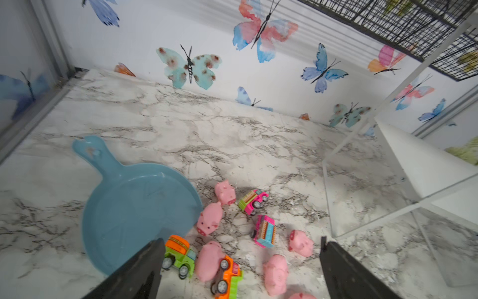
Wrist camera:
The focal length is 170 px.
Compare the marble and the blue dish at (134,207): which one is closer to the gripper's fingertips?
The blue dish
On the screen, to get to the pigs, which vertical direction does the marble need to take?
Down
Seen from the camera, does the marble have to move closer or farther to get over to the pigs?
Closer
Locate the pigs first; is the blue dish at (134,207) on its left or right side in the image?
Left
